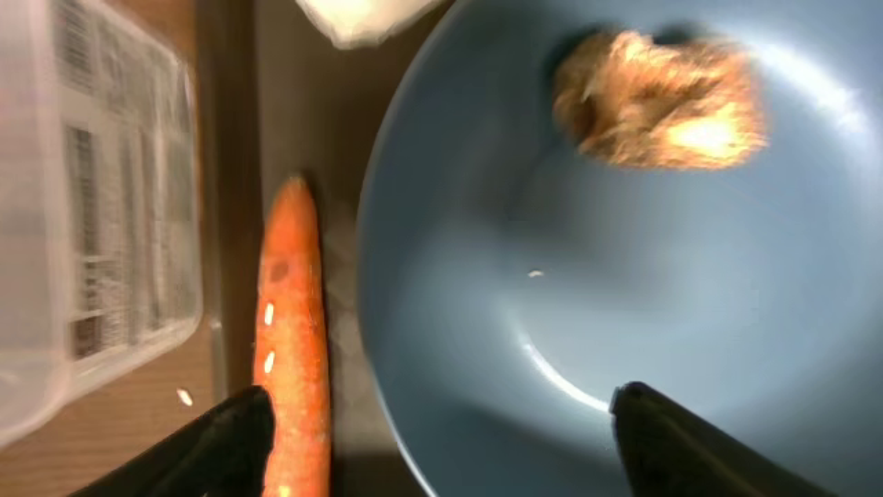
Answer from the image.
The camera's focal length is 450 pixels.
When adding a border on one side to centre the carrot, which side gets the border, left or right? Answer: left
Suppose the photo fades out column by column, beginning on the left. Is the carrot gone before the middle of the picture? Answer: yes
